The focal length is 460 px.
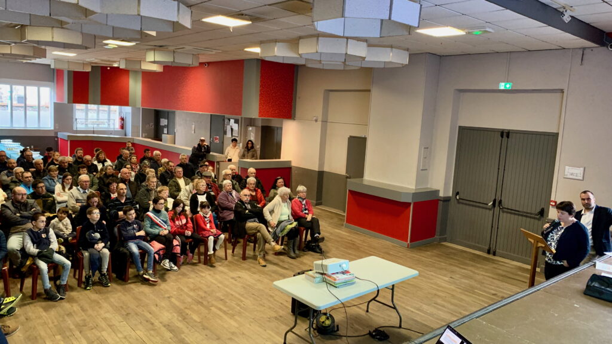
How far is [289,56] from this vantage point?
7.25 metres

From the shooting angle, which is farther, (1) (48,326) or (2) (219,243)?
(2) (219,243)

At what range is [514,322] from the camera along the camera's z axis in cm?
368

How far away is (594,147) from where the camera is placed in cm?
679

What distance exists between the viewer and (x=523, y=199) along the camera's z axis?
7.88 metres

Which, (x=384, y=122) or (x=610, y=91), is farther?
(x=384, y=122)

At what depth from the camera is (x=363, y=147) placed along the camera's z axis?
10.4m

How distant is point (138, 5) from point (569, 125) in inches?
249

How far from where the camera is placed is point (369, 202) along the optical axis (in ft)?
30.3

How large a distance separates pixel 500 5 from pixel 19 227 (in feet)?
20.1

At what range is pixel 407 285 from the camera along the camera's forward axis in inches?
258

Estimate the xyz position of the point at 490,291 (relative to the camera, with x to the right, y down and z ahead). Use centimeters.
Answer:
(267, 172, 657)

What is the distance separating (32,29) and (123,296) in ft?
14.6

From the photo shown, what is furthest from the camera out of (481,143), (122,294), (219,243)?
(481,143)

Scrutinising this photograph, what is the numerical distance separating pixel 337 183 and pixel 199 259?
16.1ft

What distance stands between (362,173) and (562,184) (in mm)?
4306

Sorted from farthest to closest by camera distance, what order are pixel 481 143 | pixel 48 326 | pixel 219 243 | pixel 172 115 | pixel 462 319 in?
pixel 172 115 > pixel 481 143 > pixel 219 243 > pixel 48 326 > pixel 462 319

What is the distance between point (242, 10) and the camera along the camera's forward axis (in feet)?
18.7

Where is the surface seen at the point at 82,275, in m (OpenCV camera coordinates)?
(-2.82, 1.31, 5.74)

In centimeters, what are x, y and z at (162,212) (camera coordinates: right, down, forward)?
(-203, 58, 646)

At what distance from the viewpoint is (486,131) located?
8.29 m

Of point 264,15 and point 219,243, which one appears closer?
point 264,15

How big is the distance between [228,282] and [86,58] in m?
10.7
